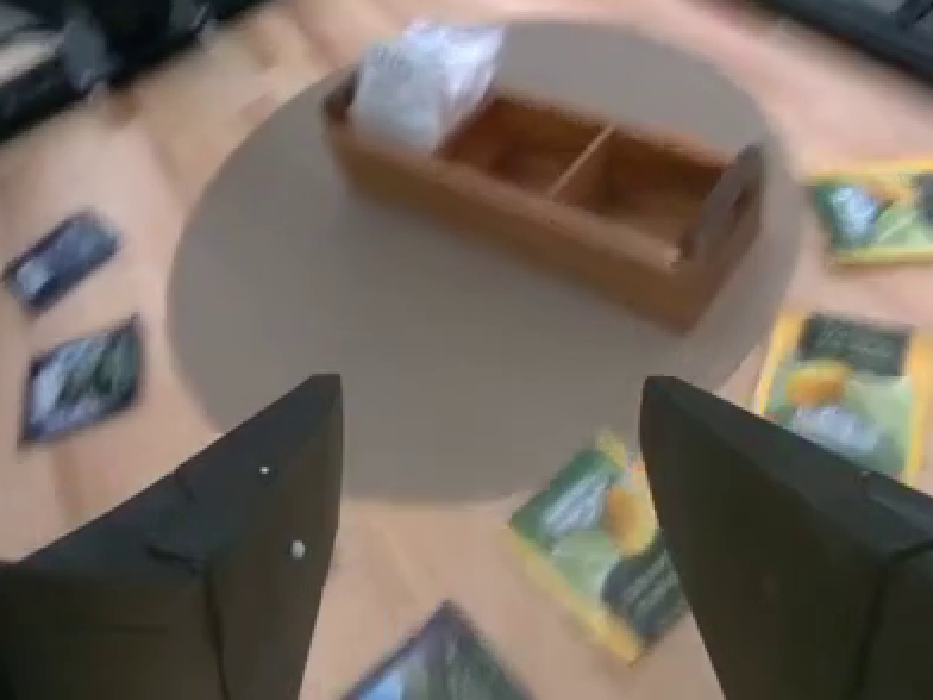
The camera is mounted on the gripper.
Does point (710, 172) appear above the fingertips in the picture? Yes.
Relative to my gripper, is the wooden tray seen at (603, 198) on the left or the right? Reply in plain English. The wooden tray seen at (603, 198)? right.
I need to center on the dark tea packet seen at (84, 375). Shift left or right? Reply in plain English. Left, no doubt.
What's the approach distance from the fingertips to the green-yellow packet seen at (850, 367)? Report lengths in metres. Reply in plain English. The green-yellow packet seen at (850, 367) is 0.210 m ahead.
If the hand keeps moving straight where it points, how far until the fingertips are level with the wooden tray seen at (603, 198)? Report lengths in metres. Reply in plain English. Around 0.315 m forward.
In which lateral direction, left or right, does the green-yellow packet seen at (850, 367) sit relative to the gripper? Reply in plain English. Right!
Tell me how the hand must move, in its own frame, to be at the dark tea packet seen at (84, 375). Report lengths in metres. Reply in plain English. Using the gripper's own axes, the move from the fingertips to the dark tea packet seen at (84, 375) is 0.217 m left, 0.159 m down and 0.312 m forward.
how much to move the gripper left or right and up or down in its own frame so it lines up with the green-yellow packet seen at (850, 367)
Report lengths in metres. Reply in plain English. To center the green-yellow packet seen at (850, 367) on the tool axis, the gripper moves 0.175 m right and 0.102 m down.
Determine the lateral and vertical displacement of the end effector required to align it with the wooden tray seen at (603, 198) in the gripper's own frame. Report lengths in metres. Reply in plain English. In gripper coordinates, pointing the fingers straight at the wooden tray seen at (603, 198) calls for a shift of 0.083 m right and 0.053 m down.
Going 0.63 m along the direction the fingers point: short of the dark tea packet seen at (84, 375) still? no
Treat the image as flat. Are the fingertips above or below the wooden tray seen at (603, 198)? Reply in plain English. In the image, the fingertips are below the wooden tray seen at (603, 198).
